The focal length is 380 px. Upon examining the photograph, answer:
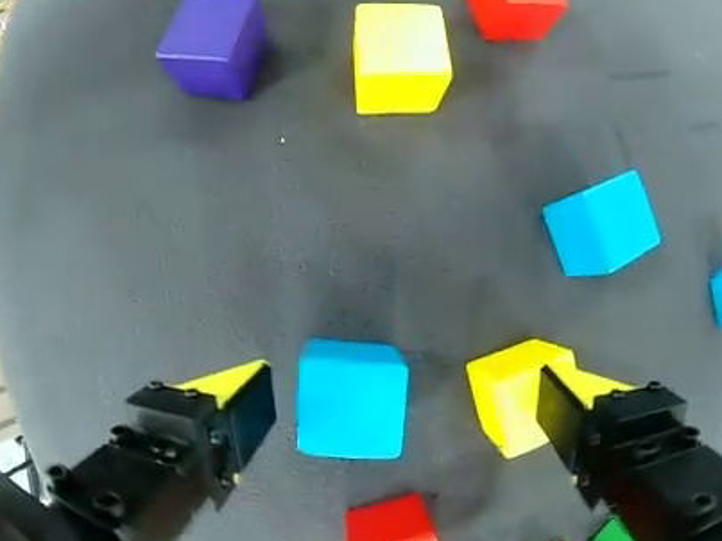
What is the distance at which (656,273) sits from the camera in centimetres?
13.6

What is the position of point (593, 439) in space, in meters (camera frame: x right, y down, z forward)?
(0.048, 0.038, 0.065)

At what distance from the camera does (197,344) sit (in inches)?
5.04

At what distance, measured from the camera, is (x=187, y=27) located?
0.325 ft

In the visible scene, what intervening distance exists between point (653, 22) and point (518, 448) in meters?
0.24

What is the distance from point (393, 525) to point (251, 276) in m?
0.10

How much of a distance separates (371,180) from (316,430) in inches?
3.33

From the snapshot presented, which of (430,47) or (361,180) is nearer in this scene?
(430,47)

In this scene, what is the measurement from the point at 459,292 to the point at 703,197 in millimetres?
152

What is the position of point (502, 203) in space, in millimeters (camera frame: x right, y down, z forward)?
(52, -25, 133)

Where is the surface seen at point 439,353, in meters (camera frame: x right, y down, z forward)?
(0.027, 0.030, 0.131)

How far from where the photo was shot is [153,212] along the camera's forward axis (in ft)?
0.42

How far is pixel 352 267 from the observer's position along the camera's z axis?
0.13 metres

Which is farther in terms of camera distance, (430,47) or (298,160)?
(298,160)

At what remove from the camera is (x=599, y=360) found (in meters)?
0.13

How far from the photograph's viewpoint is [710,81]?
14.0cm

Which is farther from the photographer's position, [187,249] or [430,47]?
[187,249]

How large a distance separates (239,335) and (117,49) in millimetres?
142

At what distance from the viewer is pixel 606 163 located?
13.5 cm

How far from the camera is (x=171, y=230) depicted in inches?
5.04

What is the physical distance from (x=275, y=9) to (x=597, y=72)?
0.499 feet
